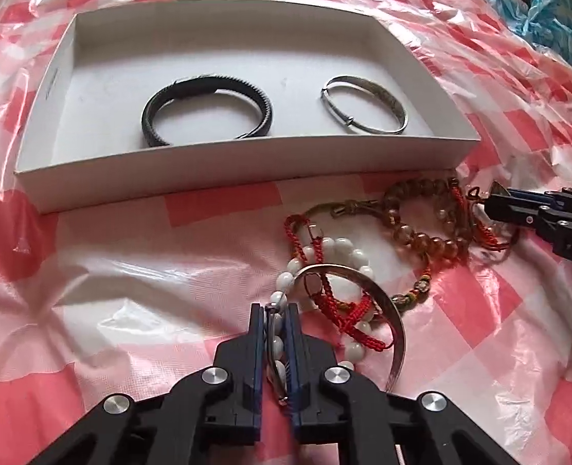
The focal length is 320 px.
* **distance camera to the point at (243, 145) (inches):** 5.4
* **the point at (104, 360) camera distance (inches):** 3.8
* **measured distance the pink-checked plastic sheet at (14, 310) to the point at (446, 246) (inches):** 9.1
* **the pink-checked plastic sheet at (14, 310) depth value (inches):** 4.1
